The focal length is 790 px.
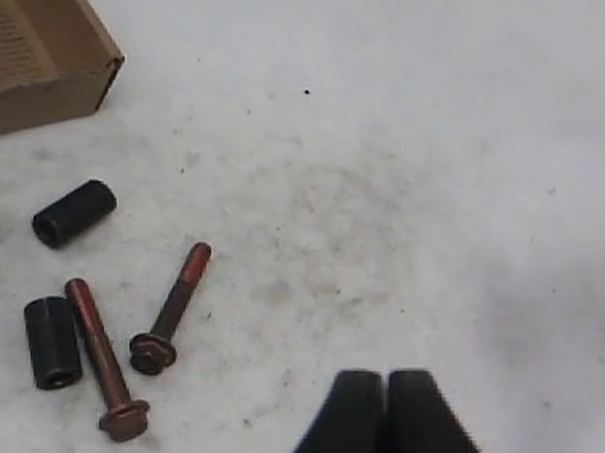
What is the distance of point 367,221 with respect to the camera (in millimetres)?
464

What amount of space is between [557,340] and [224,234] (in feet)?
0.721

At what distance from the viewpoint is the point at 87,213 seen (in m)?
0.368

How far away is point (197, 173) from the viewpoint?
0.427 metres

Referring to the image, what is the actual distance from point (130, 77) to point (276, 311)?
155 millimetres

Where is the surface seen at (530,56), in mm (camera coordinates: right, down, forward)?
(196, -146, 663)

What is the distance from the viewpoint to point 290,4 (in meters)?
0.547

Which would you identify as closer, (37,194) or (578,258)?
(37,194)

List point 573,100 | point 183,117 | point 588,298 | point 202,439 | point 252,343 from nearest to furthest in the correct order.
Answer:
1. point 202,439
2. point 252,343
3. point 183,117
4. point 588,298
5. point 573,100

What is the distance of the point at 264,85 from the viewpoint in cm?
48.9

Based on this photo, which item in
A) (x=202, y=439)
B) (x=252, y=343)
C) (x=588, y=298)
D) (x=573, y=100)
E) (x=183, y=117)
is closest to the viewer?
(x=202, y=439)

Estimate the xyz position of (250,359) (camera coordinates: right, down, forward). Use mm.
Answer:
(-24, 63, 378)

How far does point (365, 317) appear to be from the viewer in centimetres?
42.3

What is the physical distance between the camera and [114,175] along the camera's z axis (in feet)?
1.320

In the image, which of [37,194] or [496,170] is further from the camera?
[496,170]

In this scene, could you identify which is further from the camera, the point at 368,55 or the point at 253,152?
the point at 368,55

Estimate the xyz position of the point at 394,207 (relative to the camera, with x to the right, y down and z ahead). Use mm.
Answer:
(56, -12, 481)

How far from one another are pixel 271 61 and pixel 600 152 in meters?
0.293

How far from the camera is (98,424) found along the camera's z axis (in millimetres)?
331

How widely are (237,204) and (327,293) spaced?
68mm

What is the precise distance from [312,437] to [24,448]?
25.1 cm

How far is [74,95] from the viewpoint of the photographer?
39.1 cm
